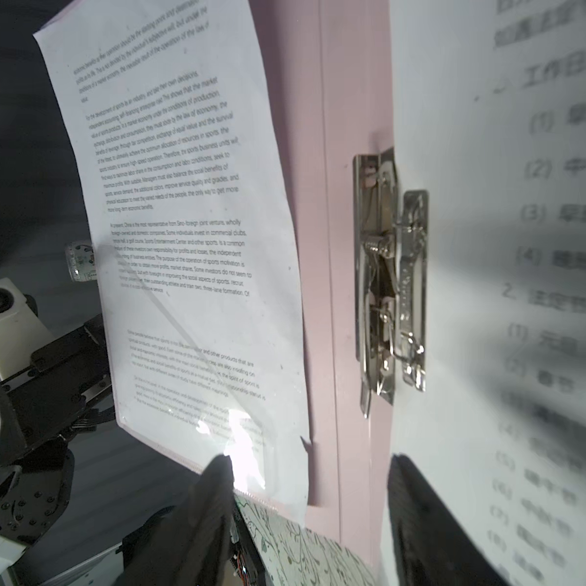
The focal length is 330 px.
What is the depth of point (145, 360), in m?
0.26
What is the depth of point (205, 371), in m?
0.22
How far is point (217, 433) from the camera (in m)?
0.23
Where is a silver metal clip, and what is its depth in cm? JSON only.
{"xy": [388, 216], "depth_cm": 12.3}
